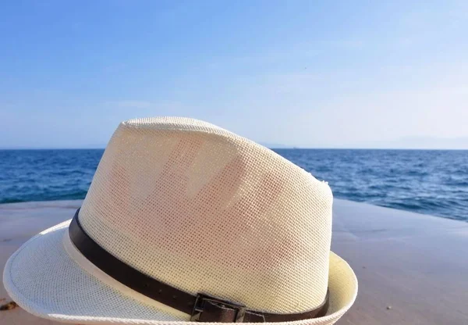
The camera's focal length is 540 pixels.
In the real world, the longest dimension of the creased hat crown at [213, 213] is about 183 millimetres.
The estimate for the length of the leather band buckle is 37 millimetres.
